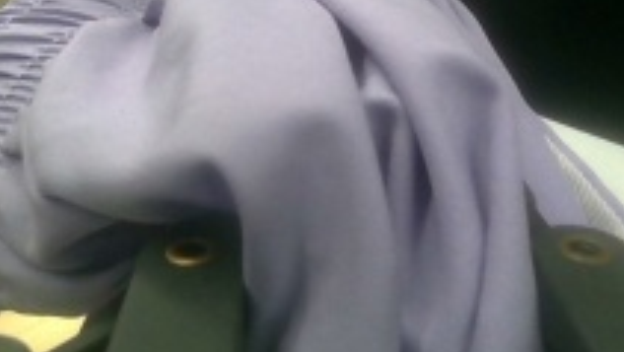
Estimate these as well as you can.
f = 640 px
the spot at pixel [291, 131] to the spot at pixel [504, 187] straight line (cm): 3
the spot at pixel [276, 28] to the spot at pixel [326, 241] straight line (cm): 3
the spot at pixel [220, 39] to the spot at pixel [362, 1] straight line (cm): 2
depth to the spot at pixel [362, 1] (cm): 9
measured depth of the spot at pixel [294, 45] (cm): 8
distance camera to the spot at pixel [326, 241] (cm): 8
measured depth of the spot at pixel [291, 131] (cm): 8
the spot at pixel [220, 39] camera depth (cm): 8
